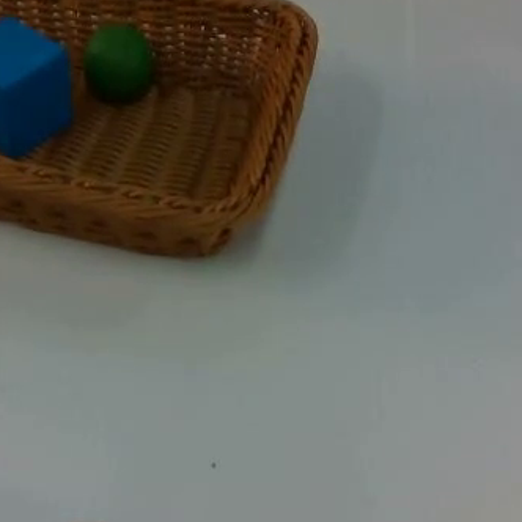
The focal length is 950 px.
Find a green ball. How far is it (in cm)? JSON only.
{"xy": [120, 62], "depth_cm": 57.7}
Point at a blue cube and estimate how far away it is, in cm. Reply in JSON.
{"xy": [8, 84], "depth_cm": 52.3}
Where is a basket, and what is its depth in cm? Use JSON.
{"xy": [175, 222], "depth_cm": 47.1}
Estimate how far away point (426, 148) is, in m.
0.595
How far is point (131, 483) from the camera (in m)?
0.437
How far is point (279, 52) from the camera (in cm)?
57.1
